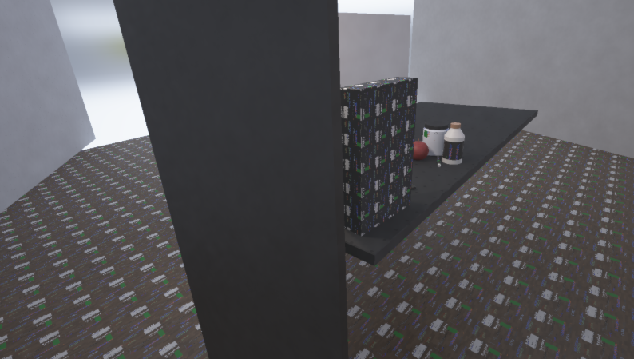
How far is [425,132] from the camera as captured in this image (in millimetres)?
1116

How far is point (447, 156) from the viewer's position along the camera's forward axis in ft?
3.437

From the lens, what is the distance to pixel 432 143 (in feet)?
3.626

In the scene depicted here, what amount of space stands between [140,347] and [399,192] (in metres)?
1.273

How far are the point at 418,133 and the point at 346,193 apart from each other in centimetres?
86.0

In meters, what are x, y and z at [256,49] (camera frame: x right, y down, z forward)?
(-0.092, -0.197, 0.482)

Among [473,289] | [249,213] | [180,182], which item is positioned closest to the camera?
[249,213]

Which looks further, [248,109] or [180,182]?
[180,182]

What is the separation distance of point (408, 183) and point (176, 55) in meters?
0.590

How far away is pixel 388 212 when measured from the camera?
2.447ft

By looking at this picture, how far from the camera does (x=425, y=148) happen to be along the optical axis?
106.9cm

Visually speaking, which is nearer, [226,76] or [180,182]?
[226,76]

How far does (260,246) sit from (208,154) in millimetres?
230

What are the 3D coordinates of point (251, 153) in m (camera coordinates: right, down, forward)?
(-0.121, -0.047, 0.586)

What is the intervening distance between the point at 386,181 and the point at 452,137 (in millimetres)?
442

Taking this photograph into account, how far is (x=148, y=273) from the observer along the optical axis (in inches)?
69.70

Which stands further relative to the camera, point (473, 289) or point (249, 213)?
point (473, 289)

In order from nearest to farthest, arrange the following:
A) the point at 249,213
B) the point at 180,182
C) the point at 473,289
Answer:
the point at 249,213 < the point at 180,182 < the point at 473,289

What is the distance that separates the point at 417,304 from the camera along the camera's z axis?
56.98 inches

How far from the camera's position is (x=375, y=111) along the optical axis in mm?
617

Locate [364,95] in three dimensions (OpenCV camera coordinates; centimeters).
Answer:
(8.7, -15.4, 58.3)

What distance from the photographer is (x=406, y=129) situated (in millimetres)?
710

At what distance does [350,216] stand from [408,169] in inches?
7.39
